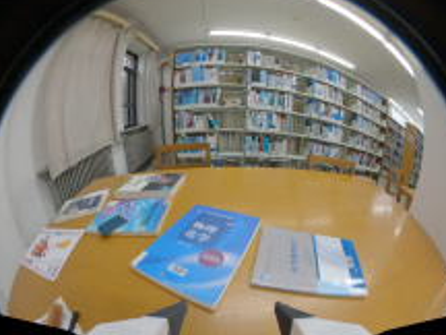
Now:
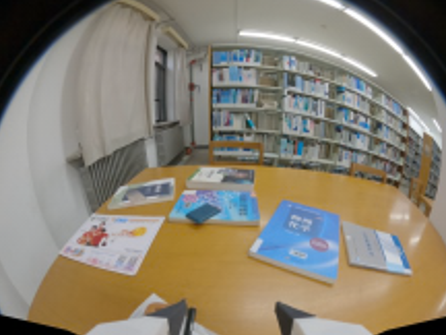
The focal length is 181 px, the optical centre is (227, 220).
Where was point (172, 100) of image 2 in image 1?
[142, 104]
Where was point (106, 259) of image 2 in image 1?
[42, 267]
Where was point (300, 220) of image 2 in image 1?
[202, 227]
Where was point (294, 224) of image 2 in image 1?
[192, 233]
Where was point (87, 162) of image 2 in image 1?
[53, 175]
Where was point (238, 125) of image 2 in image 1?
[201, 125]
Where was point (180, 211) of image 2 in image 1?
[96, 224]
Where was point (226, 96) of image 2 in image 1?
[188, 97]
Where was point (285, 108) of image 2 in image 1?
[249, 105]
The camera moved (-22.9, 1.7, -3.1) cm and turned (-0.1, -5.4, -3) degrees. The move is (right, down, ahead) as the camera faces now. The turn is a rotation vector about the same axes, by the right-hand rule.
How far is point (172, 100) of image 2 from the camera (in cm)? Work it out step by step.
In image 1: (142, 104)
Lens distortion: too large to triangulate
Depth: about 323.1 cm
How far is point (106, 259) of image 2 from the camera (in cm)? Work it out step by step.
In image 1: (42, 267)
Lens distortion: too large to triangulate
Depth: about 36.6 cm
